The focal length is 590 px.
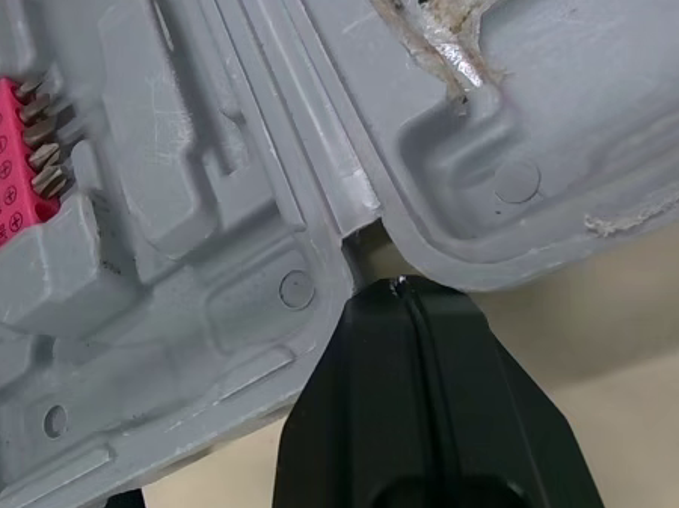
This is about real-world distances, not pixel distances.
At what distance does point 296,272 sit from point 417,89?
44 millimetres

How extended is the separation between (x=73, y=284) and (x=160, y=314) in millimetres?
20

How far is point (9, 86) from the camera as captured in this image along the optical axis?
0.157m

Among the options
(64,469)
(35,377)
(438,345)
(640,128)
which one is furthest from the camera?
(35,377)

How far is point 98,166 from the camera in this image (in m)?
0.142

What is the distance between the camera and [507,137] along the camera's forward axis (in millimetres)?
105

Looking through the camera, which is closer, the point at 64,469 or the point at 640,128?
the point at 640,128

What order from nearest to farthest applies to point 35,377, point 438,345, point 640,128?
point 438,345
point 640,128
point 35,377

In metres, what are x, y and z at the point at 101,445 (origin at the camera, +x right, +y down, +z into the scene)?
(-0.048, 0.038, 0.119)

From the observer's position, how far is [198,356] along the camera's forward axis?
0.128 m

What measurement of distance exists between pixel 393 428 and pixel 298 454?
1.1cm

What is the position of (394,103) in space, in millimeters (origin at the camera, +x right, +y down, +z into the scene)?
(9, -25, 99)

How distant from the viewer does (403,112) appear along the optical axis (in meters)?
0.098

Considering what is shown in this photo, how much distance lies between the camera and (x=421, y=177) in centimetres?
10.2

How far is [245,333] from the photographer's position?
124 millimetres

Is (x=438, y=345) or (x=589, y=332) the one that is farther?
(x=589, y=332)

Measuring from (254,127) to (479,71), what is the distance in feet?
0.139

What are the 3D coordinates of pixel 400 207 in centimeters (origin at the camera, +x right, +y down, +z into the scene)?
(1.0, -0.8, 9.5)

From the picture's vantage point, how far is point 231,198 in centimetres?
11.9

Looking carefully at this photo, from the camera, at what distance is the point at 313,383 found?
7.3cm

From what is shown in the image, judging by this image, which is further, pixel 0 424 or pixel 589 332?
pixel 0 424
